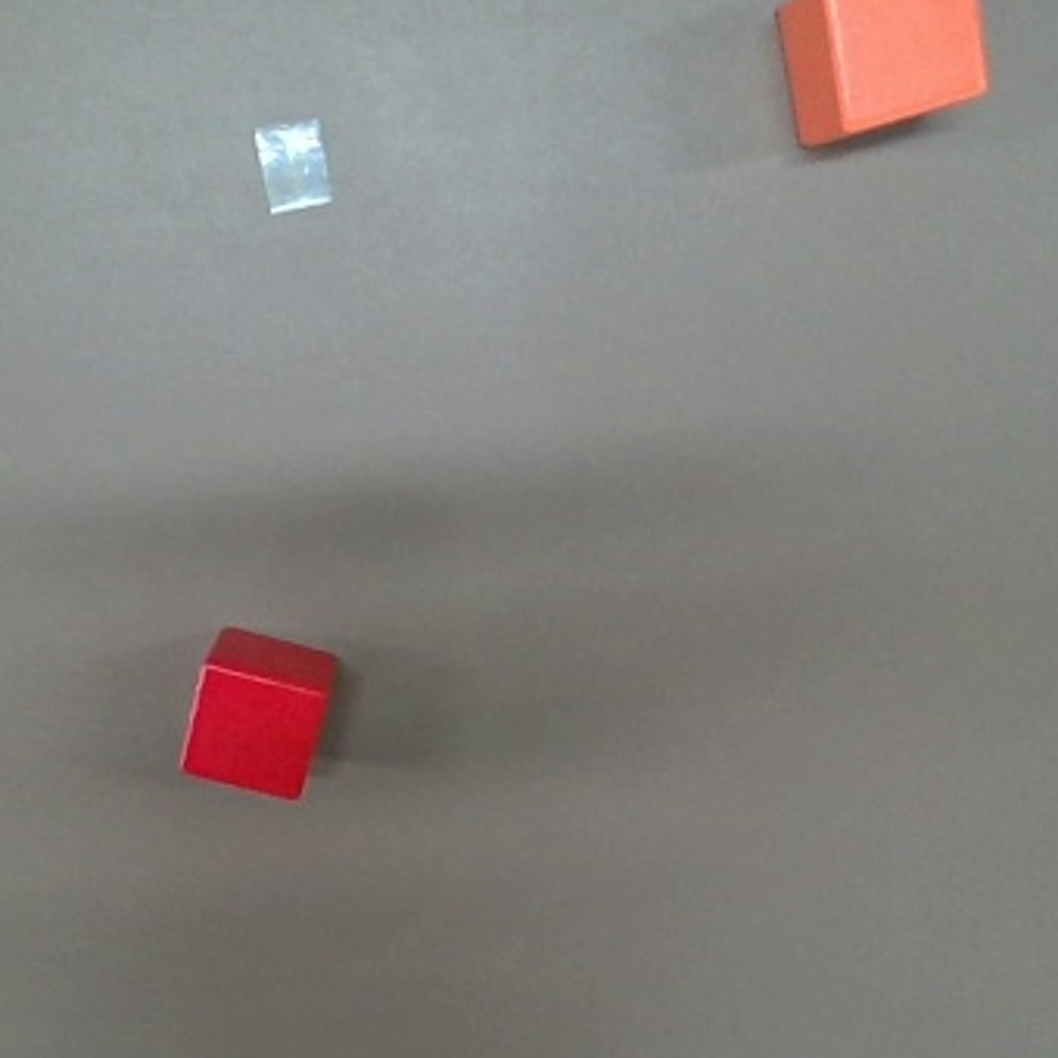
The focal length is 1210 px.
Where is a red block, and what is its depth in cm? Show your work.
Pixel: (266, 692)
Opposite edges: (239, 784), (277, 643)
Apparent span = √((277 − 239)² + (784 − 643)²) = 146 px
True span ≈ 5.9 cm
Distance from the camera = focal length × true span / apparent span = 1210 × 5.9 / 146 = 48.9 cm
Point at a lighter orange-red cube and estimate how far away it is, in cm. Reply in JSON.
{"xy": [882, 42], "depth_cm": 39.5}
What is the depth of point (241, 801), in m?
0.531
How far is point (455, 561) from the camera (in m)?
0.498
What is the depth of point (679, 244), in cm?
46.0
